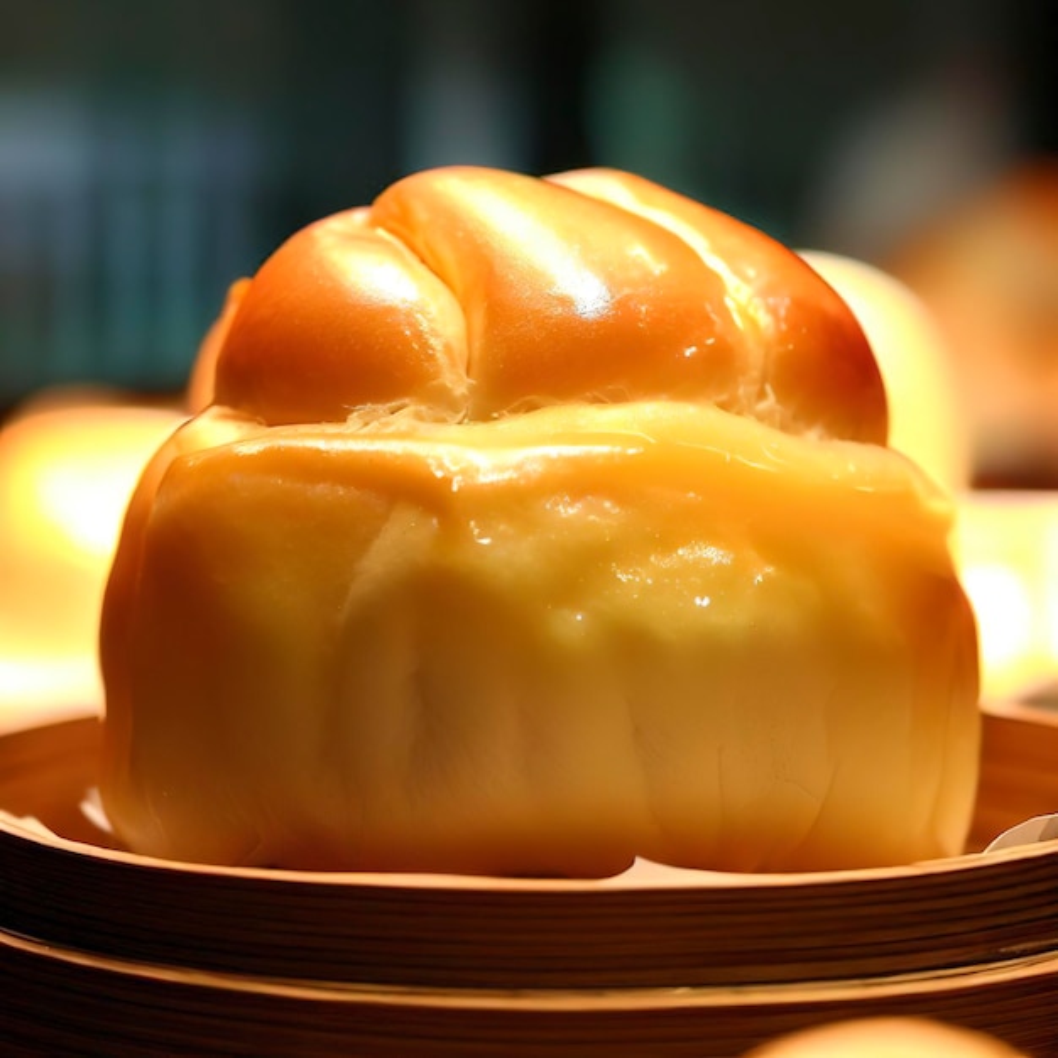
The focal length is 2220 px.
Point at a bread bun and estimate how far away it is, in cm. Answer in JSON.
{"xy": [541, 560], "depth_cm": 24.7}
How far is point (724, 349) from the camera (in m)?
0.26
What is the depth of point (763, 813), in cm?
25.2
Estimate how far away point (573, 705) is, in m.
0.25
